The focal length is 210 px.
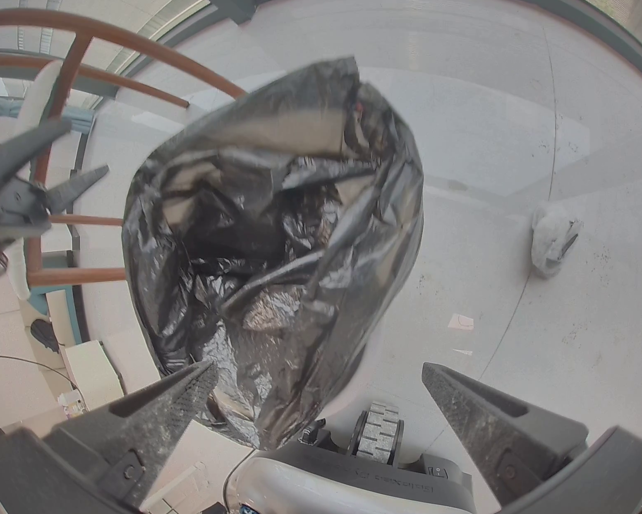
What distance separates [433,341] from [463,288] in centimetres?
10.1

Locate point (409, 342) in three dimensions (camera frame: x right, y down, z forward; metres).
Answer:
(0.151, 0.145, 0.335)

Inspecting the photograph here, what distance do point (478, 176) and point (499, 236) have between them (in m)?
0.097

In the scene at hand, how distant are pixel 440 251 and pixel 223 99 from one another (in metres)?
0.599

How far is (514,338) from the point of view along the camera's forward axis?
26.2 centimetres

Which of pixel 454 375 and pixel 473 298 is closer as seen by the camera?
pixel 454 375

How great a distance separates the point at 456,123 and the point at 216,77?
0.407 metres

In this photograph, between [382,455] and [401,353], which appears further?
[401,353]

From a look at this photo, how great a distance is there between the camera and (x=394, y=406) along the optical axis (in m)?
0.353

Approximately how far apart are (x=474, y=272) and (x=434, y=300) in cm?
7.8

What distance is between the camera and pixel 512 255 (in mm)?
260

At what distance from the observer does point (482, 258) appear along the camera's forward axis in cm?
28.0

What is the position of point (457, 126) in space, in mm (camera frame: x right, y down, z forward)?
(214, -207, 271)

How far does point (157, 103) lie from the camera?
0.578m

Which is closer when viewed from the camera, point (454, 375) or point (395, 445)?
point (454, 375)

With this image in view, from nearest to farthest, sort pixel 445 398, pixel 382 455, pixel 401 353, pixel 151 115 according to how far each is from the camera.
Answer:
pixel 445 398
pixel 382 455
pixel 401 353
pixel 151 115

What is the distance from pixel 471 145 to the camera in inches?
10.50

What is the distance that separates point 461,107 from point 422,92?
6.7 cm

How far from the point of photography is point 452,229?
29.5cm

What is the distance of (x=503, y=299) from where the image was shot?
269 millimetres

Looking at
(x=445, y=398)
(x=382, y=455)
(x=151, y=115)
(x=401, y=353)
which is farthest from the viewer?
(x=151, y=115)

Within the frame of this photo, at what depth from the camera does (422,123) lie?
29.2 centimetres

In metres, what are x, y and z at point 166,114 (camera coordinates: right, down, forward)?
(-0.517, -0.481, 0.543)
